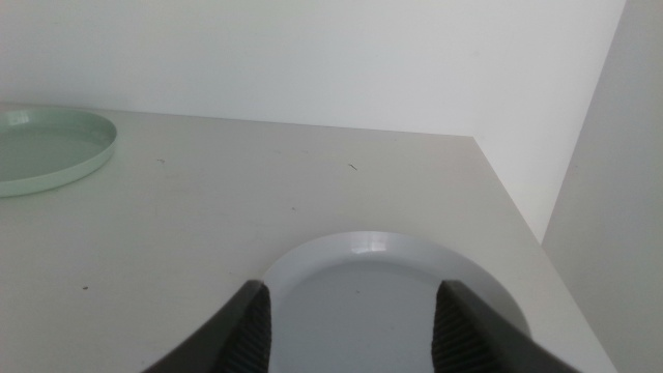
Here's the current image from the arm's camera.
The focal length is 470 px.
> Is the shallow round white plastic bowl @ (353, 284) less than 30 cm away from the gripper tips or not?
Yes.
